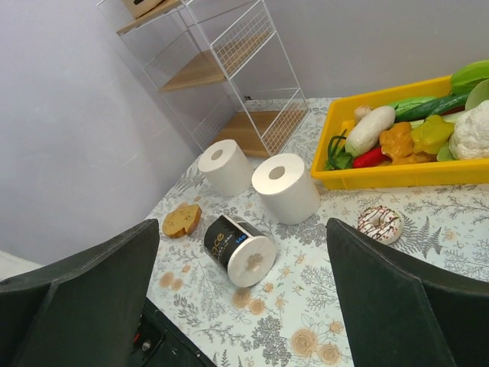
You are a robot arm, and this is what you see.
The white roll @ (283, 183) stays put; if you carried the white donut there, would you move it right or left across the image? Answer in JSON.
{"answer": "left"}

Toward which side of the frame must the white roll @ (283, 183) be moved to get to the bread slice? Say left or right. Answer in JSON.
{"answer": "left"}

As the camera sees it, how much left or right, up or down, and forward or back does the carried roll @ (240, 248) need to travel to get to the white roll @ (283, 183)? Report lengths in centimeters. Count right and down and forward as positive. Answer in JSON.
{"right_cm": 7.9, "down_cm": -11.2, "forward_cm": 4.9}

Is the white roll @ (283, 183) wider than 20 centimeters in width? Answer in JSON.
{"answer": false}

